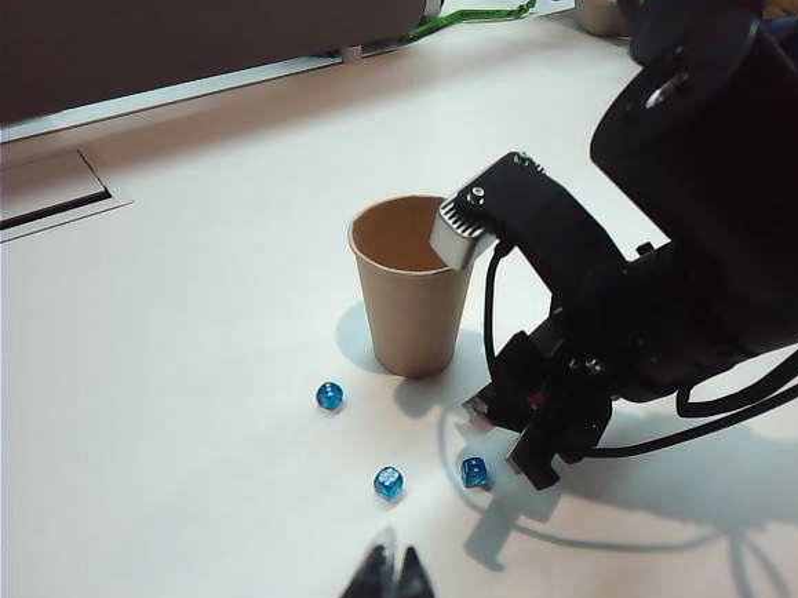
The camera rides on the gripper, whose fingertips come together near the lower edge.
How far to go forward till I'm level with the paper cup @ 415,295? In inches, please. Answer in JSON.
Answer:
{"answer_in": 9}
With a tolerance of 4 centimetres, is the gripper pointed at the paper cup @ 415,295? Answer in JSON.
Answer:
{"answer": false}
